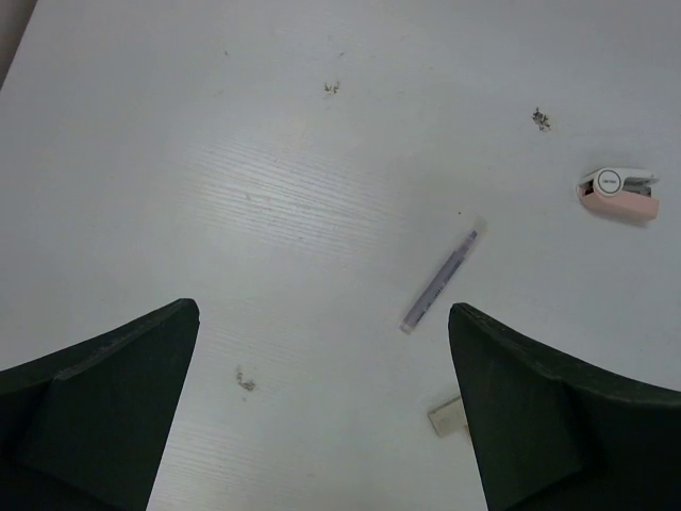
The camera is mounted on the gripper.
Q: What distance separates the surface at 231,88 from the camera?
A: Roughly 37.7 cm.
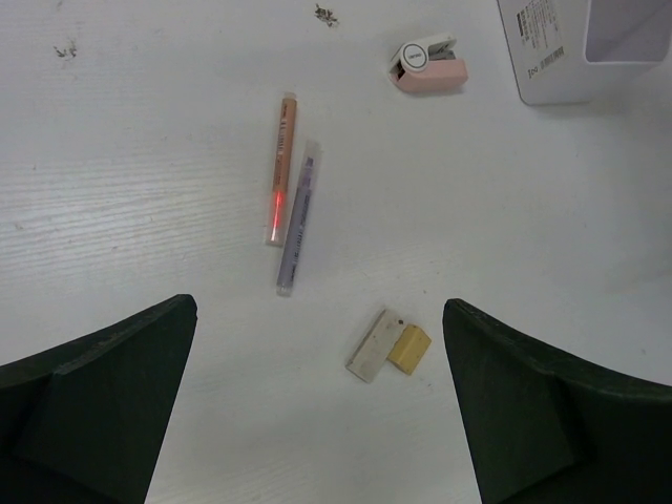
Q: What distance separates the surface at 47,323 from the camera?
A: Roughly 25.7 cm.
